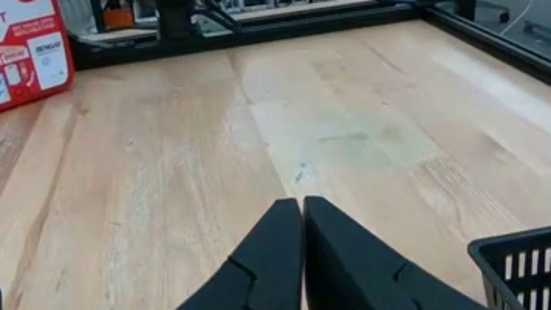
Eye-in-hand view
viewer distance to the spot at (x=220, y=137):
485 millimeters
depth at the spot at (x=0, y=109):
574 millimeters
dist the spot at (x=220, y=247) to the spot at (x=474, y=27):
491 millimeters
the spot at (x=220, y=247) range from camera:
343 millimeters
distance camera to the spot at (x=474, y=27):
659 millimeters
